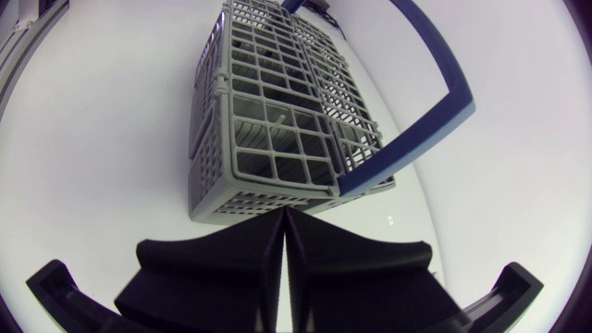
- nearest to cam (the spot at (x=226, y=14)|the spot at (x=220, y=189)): The spot at (x=220, y=189).
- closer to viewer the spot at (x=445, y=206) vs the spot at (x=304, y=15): The spot at (x=445, y=206).
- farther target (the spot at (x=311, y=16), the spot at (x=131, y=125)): The spot at (x=311, y=16).
